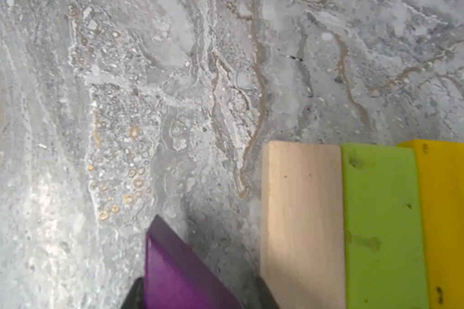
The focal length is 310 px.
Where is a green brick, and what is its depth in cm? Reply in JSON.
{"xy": [387, 292], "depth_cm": 11.2}
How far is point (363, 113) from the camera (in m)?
0.140
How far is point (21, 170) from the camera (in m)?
0.129
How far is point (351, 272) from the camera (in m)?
0.113
